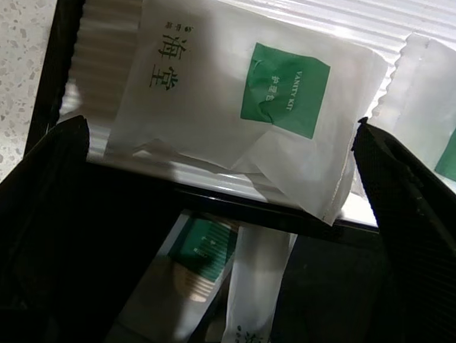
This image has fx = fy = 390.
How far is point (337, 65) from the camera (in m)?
0.156
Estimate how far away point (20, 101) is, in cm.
21.0
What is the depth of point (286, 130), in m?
0.155
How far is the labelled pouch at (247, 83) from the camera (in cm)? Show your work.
Actual span ≈ 6.3 cm
Edges: (222, 167), (268, 18)
Span in the image = sqrt((268 - 222)^2 + (167 - 18)^2) = 156 px
Distance from the camera = focal length * actual span / span in the image = 390 * 6.3 / 156 = 15.8 cm
